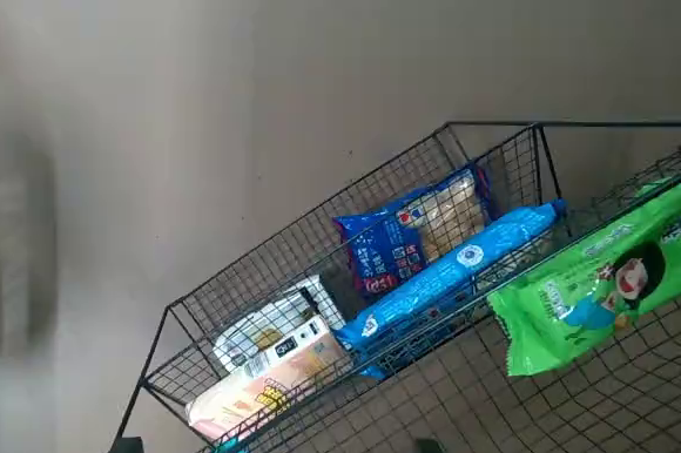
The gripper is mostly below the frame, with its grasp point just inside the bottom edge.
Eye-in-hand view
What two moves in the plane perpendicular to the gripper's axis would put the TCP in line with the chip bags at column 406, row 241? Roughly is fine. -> right by 13 cm and up by 6 cm
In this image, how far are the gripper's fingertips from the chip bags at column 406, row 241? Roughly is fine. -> 42 cm
